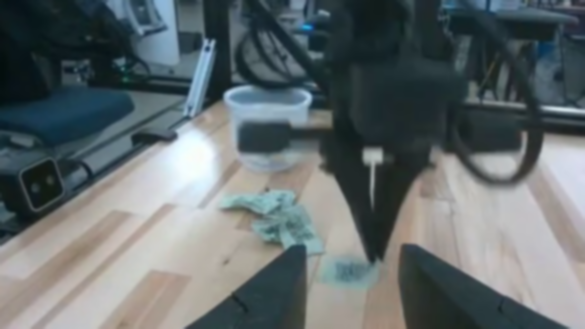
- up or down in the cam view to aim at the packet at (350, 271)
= down
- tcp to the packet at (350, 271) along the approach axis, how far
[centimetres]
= 19.9
